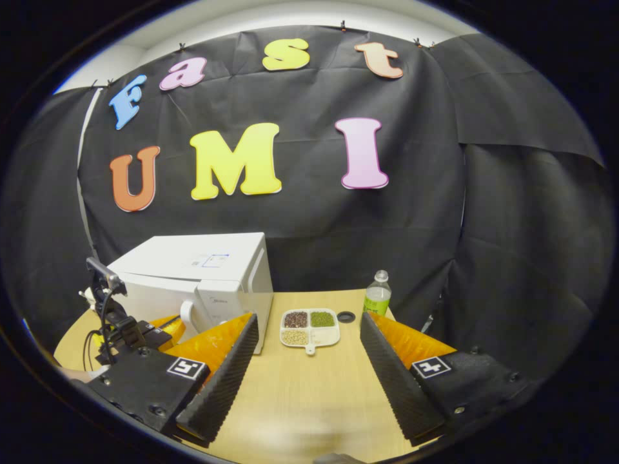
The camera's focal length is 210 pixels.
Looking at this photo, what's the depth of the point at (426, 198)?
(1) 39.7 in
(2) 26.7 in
2

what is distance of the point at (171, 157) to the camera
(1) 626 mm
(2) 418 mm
1

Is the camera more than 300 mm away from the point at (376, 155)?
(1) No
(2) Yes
2

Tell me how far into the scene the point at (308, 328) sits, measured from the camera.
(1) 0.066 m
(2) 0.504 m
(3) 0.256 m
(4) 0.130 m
2

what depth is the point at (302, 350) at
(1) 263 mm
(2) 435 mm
2

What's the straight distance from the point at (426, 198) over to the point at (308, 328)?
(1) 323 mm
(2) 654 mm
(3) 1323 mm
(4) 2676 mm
2

